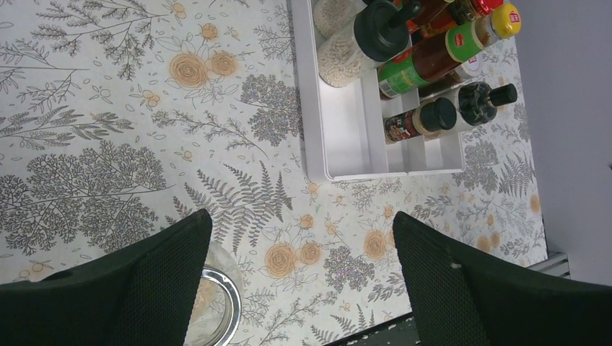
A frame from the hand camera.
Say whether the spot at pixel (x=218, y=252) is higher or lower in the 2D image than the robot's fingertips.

lower

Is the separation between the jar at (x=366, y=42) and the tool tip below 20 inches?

yep

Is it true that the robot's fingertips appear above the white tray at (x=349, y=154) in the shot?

nope

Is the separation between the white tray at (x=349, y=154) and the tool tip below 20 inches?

yep

